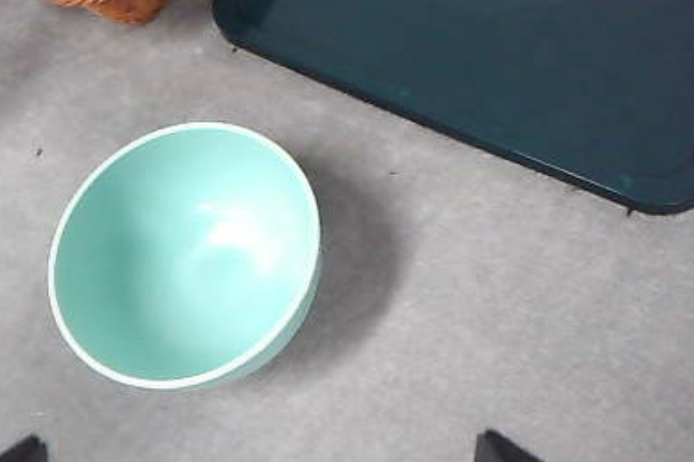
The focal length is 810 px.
If the bowl at (184, 250) swapped spots with whatever lies at the centre of the frame, would the centre item head right or left? left
Gust hitting the dark tray at (592, 20) on its outward-facing side: would it move left or right in the photo? left
To move the bowl at (184, 250) farther from the middle of the picture, which way would it have to go, right or left? left
